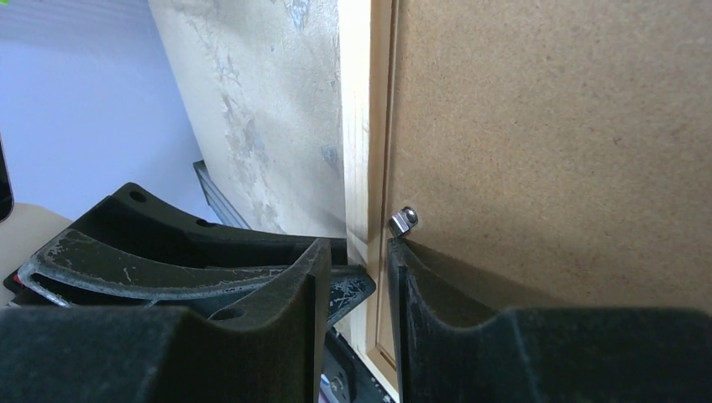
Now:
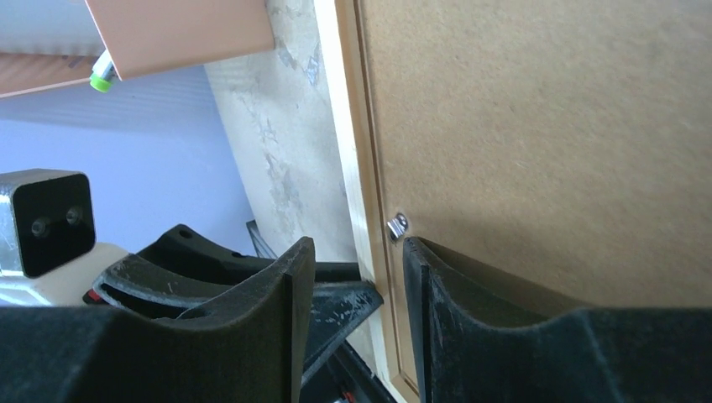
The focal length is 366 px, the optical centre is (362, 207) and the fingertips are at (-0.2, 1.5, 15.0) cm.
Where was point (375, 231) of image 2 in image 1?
[374, 217]
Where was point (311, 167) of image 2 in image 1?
[284, 122]
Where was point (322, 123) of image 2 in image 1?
[307, 76]
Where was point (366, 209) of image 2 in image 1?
[369, 196]
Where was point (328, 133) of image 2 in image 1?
[314, 89]
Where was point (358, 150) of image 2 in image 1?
[371, 132]
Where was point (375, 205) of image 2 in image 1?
[379, 191]
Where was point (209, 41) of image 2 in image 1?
out of view
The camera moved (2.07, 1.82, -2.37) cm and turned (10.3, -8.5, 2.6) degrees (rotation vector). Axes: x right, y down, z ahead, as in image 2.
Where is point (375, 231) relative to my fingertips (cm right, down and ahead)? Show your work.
In image 1: (374, 217)
Lens distortion: small
Corrected for the turn = (374, 217) rotated by (-10.3, 8.5, -2.6) degrees = (432, 283)
Parallax in x = 432 − 375 = 57 px
Pixels from centre = 432 − 362 = 70 px
Depth = (focal length × move right − pixels from centre × move ahead) / parallax = (366 × 2.07 − 70 × (-2.37)) / 57 = (757.62 − (-165.9)) / 57 = 923.52 / 57 = 16.2 cm
Right of the camera = (x − centre x) × depth / focal length = (375 − 362) × 16.2 / 366 = 0.6 cm
Down from the camera = (y − centre y) × depth / focal length = (231 − 207) × 16.2 / 366 = 1.1 cm
Offset = (right, down, depth) − fingertips = (0.6, 1.1, 16.2) − (-0.2, 1.5, 15.0) = (0.8, -0.4, 1.2) cm
Is that point where the fingertips would close? maybe
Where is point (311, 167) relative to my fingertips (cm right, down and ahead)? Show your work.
In image 1: (284, 122)
Lens distortion: small
Corrected for the turn = (284, 122) rotated by (-10.3, 8.5, -2.6) degrees = (339, 193)
Parallax in x = 339 − 311 = 28 px
Pixels from centre = 339 − 362 = -23 px
Depth = (focal length × move right − pixels from centre × move ahead) / parallax = (366 × 2.07 − (-23) × (-2.37)) / 28 = (757.62 − 54.51) / 28 = 703.11 / 28 = 25.1 cm
Right of the camera = (x − centre x) × depth / focal length = (311 − 362) × 25.1 / 366 = -3.5 cm
Down from the camera = (y − centre y) × depth / focal length = (167 − 207) × 25.1 / 366 = -2.7 cm
Offset = (right, down, depth) − fingertips = (-3.5, -2.7, 25.1) − (-0.2, 1.5, 15.0) = (-3.3, -4.2, 10.1) cm
Is that point where the fingertips would close? no
